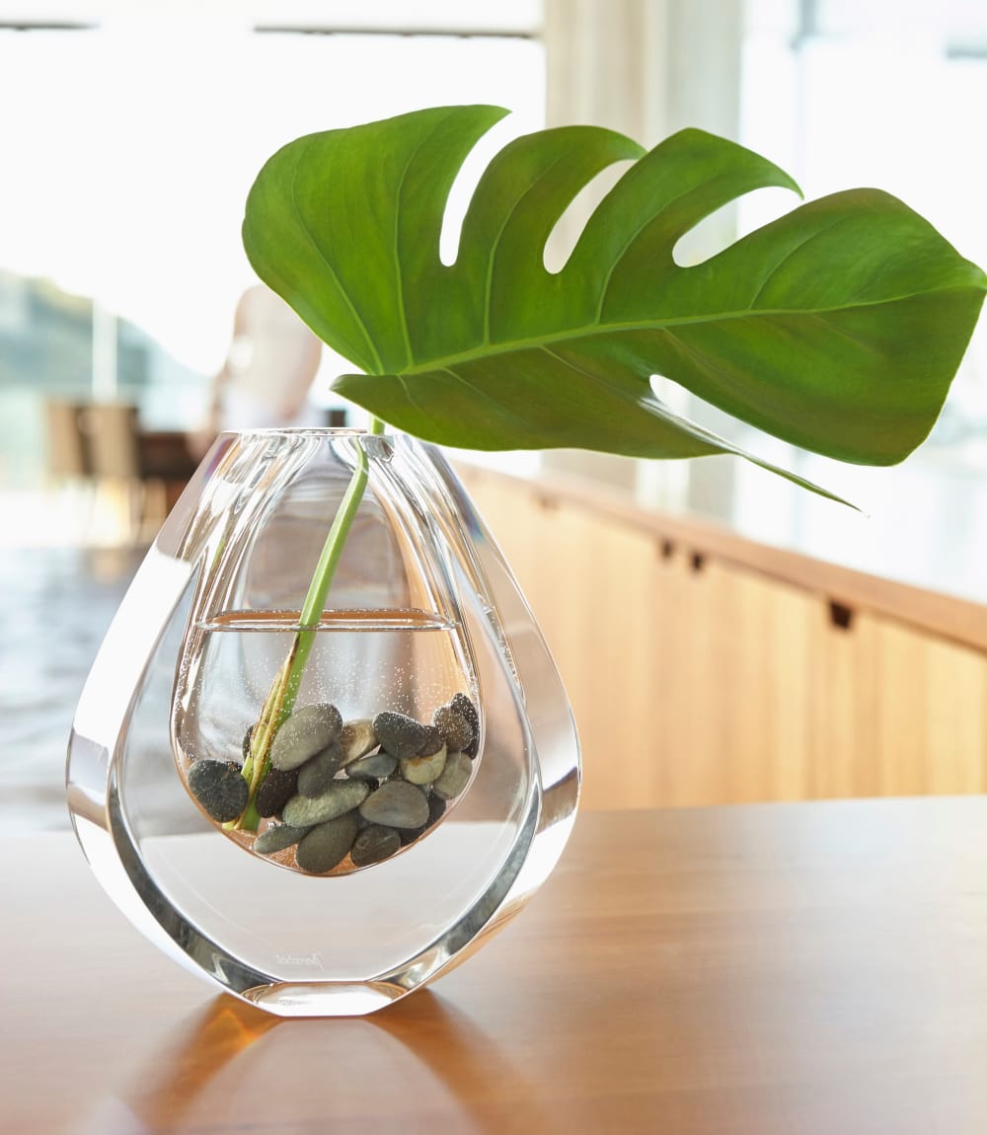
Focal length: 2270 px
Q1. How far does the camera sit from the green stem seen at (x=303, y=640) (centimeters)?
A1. 82.1 centimeters

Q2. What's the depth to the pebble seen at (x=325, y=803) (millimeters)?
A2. 799 millimeters

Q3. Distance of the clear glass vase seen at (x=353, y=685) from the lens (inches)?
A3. 32.0 inches

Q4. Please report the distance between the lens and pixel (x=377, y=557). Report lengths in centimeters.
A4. 84.9 centimeters

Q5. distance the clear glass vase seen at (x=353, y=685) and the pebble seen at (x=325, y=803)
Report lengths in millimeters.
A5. 45 millimeters

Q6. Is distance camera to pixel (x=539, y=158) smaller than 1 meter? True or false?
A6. true

